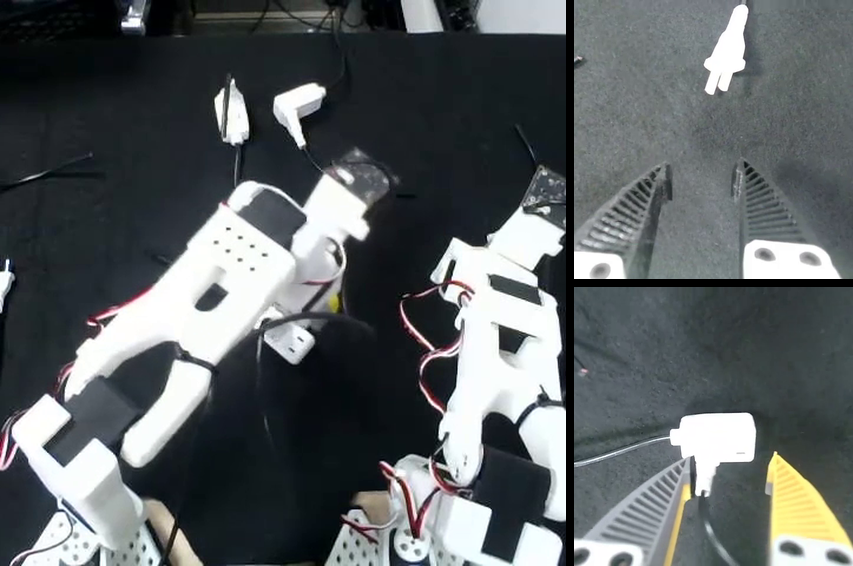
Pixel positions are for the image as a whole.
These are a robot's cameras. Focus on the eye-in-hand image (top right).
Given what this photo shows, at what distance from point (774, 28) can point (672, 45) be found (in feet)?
0.197

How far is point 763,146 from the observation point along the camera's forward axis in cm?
15.1

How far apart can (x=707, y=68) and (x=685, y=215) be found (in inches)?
3.44

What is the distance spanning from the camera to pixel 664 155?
0.156m

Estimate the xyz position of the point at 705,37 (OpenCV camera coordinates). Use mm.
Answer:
(-5, -61, 157)

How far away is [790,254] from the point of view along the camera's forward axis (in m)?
0.078

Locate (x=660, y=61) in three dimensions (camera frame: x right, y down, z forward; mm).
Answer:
(-33, -48, 159)

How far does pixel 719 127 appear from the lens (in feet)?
0.505

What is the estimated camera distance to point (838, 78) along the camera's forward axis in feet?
0.487

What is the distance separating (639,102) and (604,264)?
106mm

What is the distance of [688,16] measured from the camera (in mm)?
158

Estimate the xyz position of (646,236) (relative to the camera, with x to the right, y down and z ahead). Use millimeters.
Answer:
(-24, 35, 93)

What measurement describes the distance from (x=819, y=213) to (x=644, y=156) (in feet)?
0.338

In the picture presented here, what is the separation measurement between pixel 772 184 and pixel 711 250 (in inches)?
2.54

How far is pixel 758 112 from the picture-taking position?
0.499 feet

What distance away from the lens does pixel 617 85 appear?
0.529 feet

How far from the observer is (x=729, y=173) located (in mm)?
152

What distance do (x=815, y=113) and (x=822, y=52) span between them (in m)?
0.034
